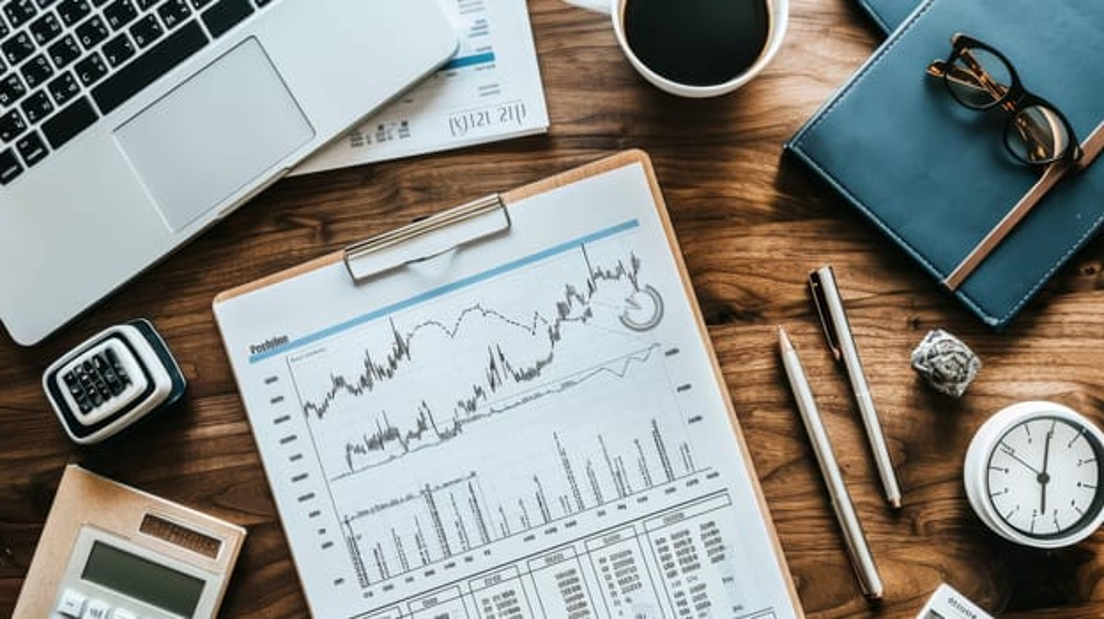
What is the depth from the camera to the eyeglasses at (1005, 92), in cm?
73.3
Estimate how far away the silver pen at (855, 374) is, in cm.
75.4
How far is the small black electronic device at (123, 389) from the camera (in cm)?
72.9
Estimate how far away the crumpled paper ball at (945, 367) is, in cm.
74.3
